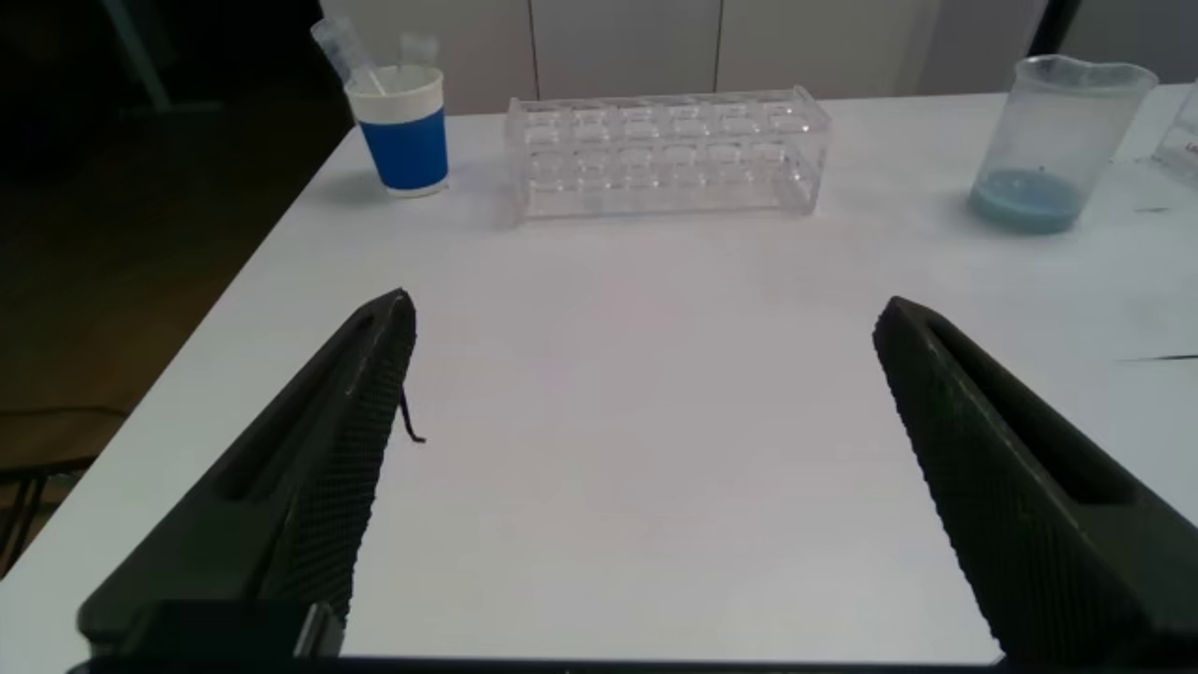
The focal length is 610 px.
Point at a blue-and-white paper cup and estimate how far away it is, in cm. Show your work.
Pixel: (401, 115)
Edges: (394, 68), (400, 195)
Apparent size = sqrt((400 - 394)**2 + (195 - 68)**2) = 127 px
True size ~ 10.5 cm
Distance = focal length * true size / apparent size = 610 * 10.5 / 127 = 50.4 cm
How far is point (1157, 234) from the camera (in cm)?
43.2
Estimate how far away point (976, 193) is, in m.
0.460
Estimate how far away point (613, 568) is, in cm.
26.1
